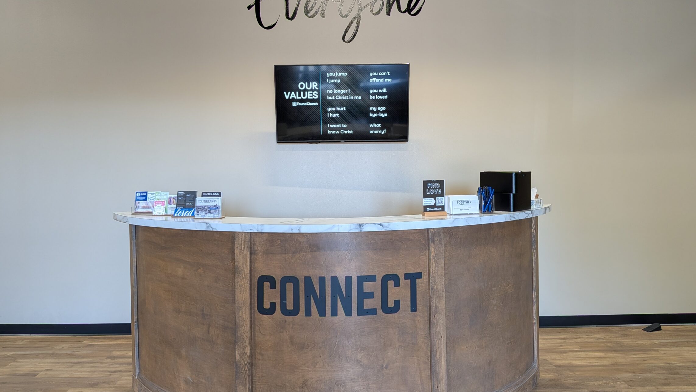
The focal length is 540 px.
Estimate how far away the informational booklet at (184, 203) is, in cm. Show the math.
Edge pixels: (185, 190), (185, 217)
Real span ~ 15.1 cm
Span in the image = 217 - 190 = 27 px
Depth = focal length * real span / span in the image = 540 * 15.1 / 27 = 302.0 cm
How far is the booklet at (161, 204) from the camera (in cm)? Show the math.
Edge pixels: (160, 191), (160, 215)
Real span ~ 14.4 cm
Span in the image = 215 - 191 = 24 px
Depth = focal length * real span / span in the image = 540 * 14.4 / 24 = 324.0 cm
